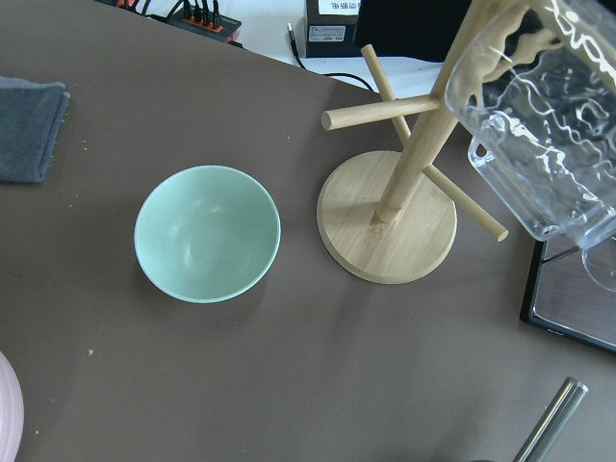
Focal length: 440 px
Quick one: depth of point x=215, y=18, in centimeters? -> 63.6 cm.
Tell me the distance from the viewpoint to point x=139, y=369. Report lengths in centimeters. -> 42.4 cm.
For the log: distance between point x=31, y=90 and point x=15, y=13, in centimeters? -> 12.9 cm.
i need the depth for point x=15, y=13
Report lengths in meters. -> 0.551 m.
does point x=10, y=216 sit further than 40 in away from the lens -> No.
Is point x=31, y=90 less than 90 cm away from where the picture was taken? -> Yes.
